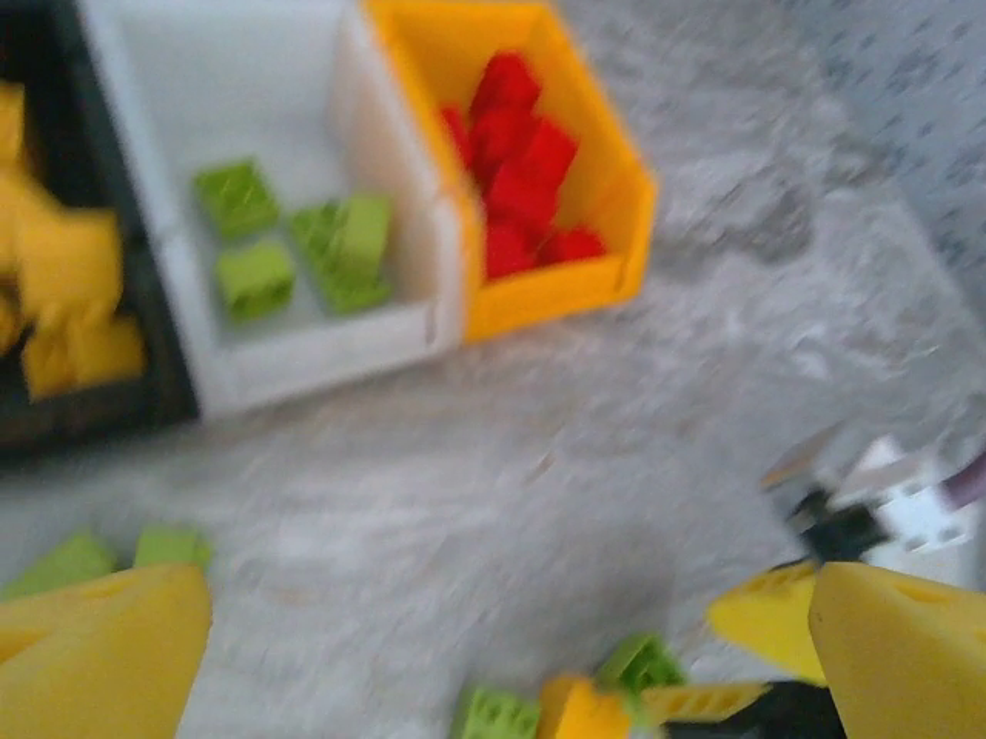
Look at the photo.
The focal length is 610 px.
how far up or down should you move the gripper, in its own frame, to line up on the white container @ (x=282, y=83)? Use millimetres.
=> up: 72
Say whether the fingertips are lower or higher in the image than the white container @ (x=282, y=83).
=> lower
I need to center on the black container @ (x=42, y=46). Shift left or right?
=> left
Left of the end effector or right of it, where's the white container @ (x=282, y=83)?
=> left
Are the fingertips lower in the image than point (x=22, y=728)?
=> no
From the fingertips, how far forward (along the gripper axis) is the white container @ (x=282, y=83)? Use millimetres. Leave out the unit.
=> 286
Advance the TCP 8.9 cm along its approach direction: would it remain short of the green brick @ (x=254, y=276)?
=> yes
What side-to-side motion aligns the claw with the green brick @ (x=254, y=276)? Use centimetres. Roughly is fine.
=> left: 12
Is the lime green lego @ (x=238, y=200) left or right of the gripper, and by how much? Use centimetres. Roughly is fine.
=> left: 14
